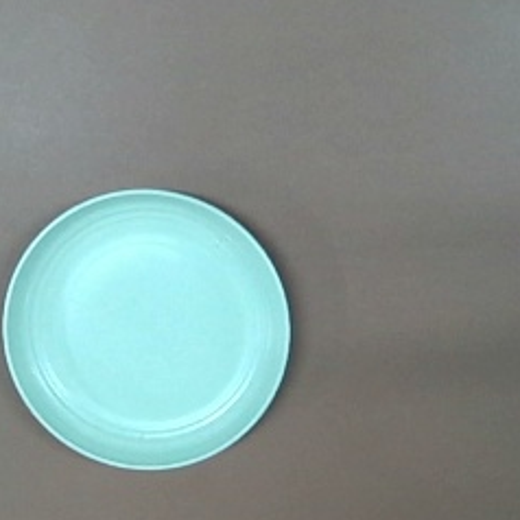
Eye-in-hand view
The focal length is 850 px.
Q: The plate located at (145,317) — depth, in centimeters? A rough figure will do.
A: 61 cm
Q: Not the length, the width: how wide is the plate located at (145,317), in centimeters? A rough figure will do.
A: 20 cm
